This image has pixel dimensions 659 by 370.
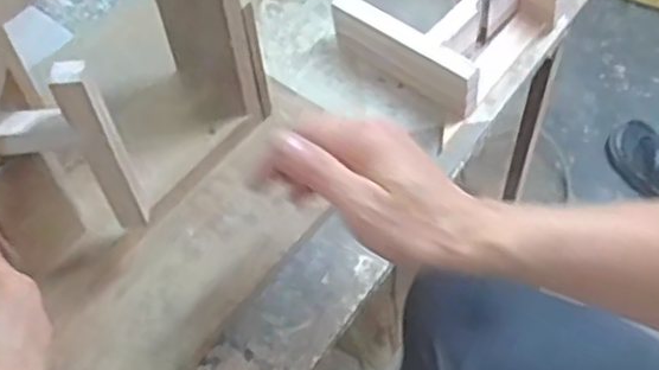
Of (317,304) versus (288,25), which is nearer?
(317,304)

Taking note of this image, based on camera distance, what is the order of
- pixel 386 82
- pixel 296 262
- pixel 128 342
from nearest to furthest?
1. pixel 128 342
2. pixel 296 262
3. pixel 386 82

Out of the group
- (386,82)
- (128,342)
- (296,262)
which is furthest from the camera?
(386,82)

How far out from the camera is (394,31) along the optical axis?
25.48 inches

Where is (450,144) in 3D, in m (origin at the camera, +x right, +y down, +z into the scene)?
(0.106, -0.036, 0.649)

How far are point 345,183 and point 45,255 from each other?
250mm

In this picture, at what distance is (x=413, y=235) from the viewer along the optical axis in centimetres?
42.1

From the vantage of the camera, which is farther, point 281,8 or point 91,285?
point 281,8

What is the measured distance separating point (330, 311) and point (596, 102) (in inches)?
43.99

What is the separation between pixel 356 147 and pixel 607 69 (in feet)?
4.215

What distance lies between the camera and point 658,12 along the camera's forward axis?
1608 mm

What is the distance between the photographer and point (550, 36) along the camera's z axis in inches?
27.97

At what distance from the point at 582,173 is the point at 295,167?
3.634 feet

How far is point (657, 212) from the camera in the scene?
1.415ft

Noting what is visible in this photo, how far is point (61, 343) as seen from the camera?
1.817 ft

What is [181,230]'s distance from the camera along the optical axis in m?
0.604

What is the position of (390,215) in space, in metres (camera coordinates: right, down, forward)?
(0.034, 0.017, 0.419)

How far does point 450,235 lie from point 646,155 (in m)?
1.063

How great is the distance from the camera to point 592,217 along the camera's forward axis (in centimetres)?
43.5

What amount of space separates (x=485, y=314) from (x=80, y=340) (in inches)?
12.12

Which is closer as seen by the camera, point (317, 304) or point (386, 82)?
point (317, 304)

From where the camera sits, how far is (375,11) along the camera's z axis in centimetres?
65.9

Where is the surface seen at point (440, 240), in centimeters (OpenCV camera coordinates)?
(6.3, 3.1, 42.4)
